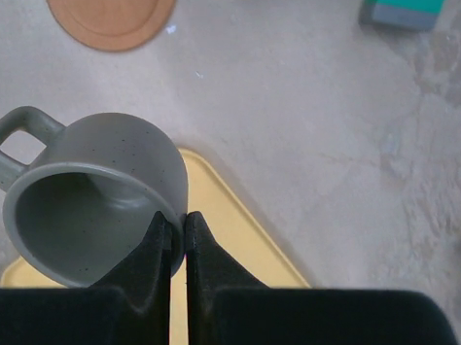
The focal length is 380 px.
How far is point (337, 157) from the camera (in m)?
0.293
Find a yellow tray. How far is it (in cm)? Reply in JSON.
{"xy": [235, 227], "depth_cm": 31.4}
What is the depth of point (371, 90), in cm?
27.5
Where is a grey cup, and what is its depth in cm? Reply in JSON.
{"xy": [82, 205], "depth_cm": 17.3}
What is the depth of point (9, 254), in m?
0.333
